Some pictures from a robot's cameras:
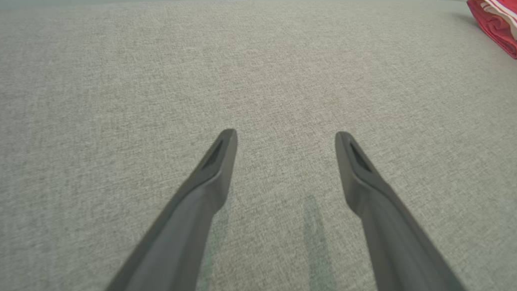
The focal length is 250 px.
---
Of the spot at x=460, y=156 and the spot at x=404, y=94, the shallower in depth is the spot at x=460, y=156.
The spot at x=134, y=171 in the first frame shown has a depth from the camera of 13.2 centimeters.
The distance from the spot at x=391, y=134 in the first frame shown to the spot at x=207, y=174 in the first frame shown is 14.3 centimeters.
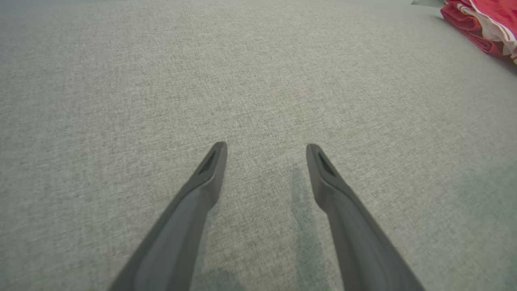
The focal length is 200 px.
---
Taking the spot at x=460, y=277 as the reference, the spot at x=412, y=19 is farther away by 20.6 centimeters.
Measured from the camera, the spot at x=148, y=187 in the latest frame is 9.9 centimeters away.
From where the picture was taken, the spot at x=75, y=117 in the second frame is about 11.3 centimeters away.
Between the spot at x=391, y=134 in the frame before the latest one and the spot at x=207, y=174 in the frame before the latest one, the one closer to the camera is the spot at x=207, y=174 in the frame before the latest one.
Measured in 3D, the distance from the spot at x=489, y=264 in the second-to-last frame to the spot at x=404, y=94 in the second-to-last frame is 12.9 centimeters.
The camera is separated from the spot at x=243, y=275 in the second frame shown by 8.6 centimeters.
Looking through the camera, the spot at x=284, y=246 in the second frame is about 9.5 centimeters away.
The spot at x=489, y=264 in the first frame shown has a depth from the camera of 12.8 centimeters.
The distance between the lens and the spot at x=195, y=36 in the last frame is 17.6 centimeters.
